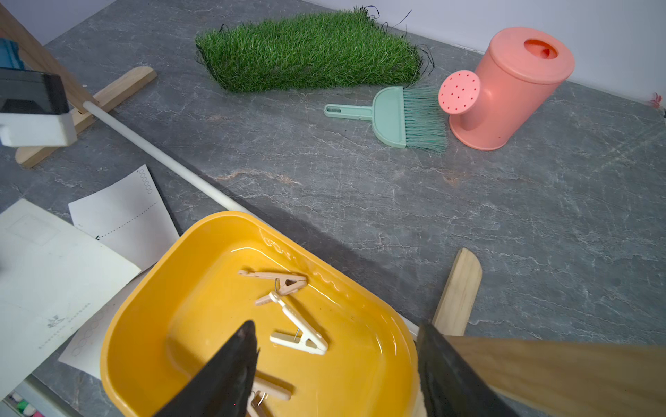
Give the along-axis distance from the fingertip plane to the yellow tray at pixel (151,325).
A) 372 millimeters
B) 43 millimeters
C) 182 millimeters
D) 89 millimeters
D
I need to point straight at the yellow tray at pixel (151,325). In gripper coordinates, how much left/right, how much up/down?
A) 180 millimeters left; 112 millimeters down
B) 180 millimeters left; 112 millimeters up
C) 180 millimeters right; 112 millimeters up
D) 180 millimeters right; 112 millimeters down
A
